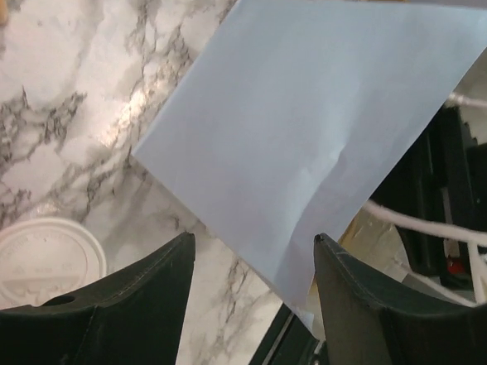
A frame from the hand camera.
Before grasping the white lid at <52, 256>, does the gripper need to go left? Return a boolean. True
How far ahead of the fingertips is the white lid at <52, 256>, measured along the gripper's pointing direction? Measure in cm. 4.5 centimetres.
